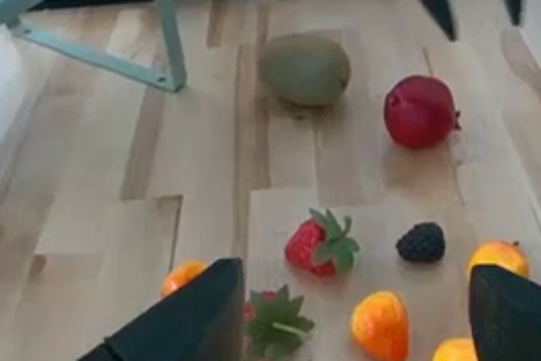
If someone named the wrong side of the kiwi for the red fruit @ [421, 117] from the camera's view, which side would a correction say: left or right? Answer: right
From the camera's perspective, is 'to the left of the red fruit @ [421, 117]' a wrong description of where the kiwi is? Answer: no
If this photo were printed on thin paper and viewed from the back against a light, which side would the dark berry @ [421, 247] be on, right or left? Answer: left
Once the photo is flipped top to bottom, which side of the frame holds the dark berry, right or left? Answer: right
